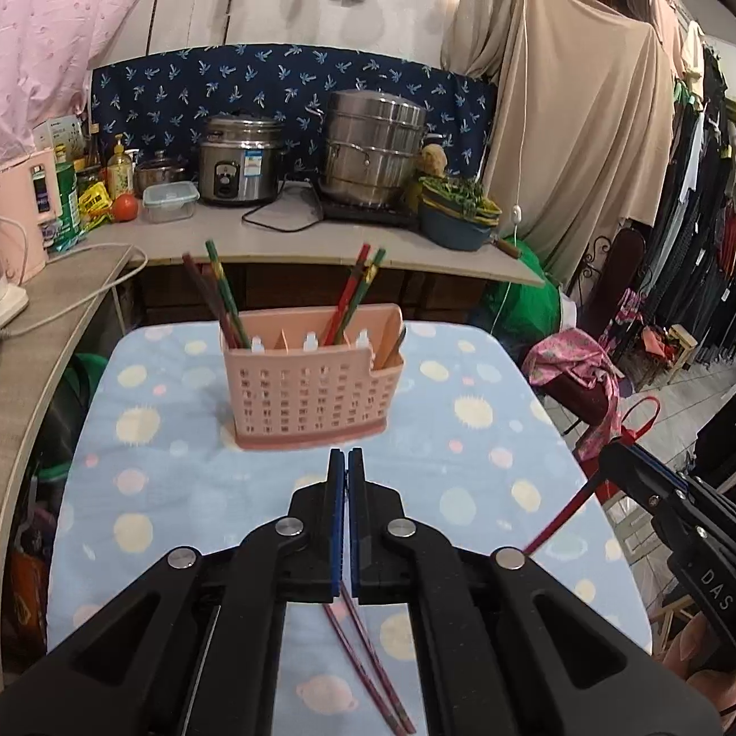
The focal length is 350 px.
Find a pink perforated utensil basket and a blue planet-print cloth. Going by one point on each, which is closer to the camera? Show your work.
Pink perforated utensil basket: pixel (293, 397), depth ≈ 34.4 cm
Blue planet-print cloth: pixel (475, 458), depth ≈ 41.5 cm
Depths: 34.4 < 41.5
Closer: pink perforated utensil basket
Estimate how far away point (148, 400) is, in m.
0.409
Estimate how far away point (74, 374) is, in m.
0.567
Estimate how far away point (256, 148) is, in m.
0.771
